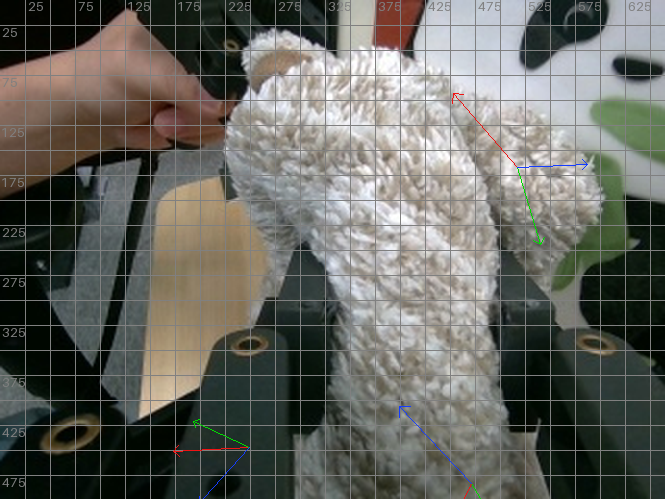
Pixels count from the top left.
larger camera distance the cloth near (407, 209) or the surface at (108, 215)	The surface at (108, 215).
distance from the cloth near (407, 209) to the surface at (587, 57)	5 cm.
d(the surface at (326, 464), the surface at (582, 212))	6 cm.
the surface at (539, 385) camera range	7 cm.
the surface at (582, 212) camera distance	8 cm.
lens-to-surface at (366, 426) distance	7 cm.
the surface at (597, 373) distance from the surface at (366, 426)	4 cm.
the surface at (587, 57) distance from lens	9 cm.
